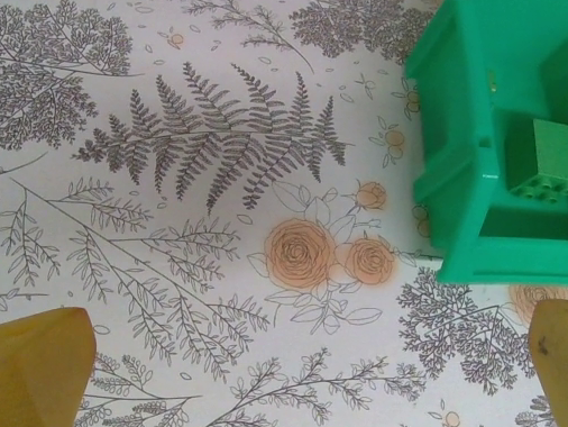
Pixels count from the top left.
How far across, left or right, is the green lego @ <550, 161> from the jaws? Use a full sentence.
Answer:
Compared with the fingertips, the green lego @ <550, 161> sits off to the side by 0.145 metres to the right.
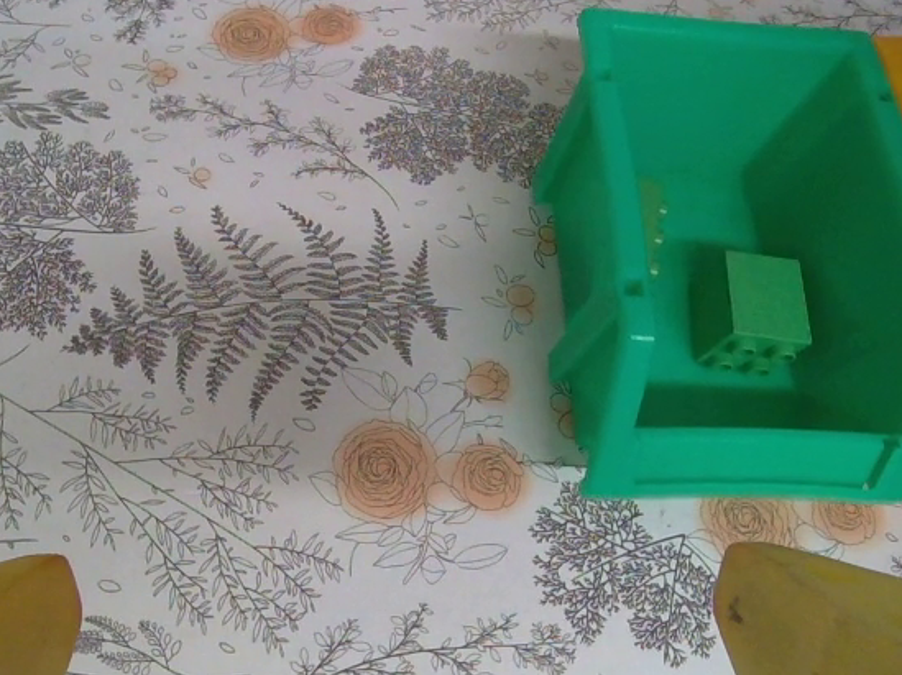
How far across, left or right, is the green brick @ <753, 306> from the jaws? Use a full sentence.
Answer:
Compared with the fingertips, the green brick @ <753, 306> sits off to the side by 0.145 metres to the right.
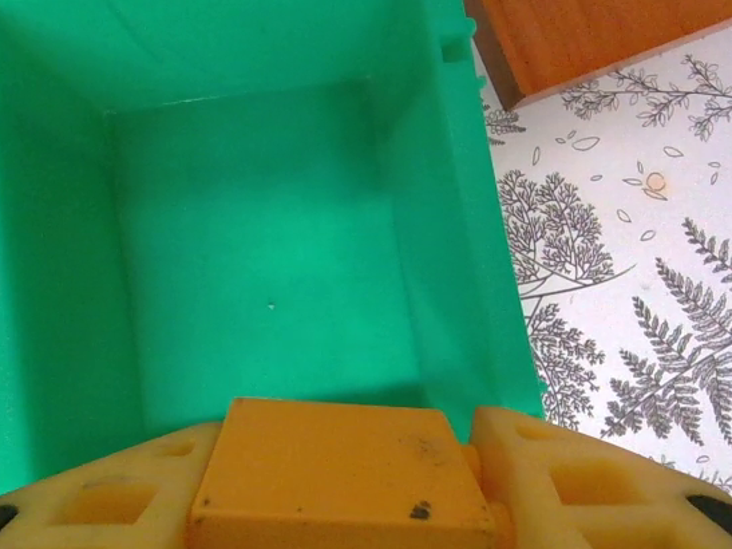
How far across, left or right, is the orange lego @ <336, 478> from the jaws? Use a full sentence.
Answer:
Compared with the fingertips, the orange lego @ <336, 478> sits off to the side by 0.002 metres to the left.
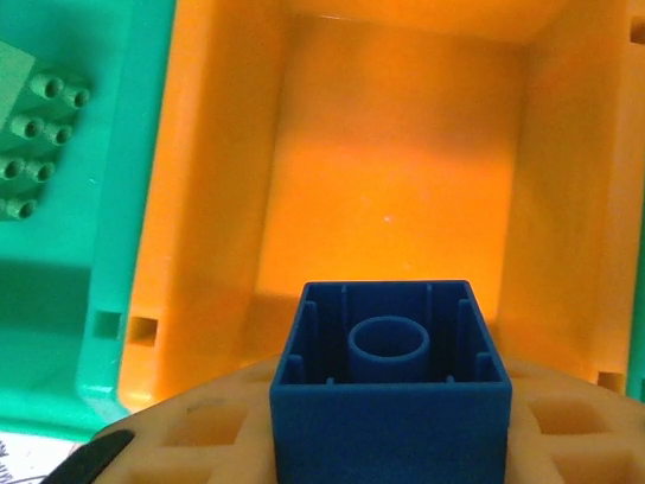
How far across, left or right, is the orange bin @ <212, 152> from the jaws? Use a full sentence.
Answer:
Compared with the fingertips, the orange bin @ <212, 152> sits off to the side by 0.046 metres to the left.
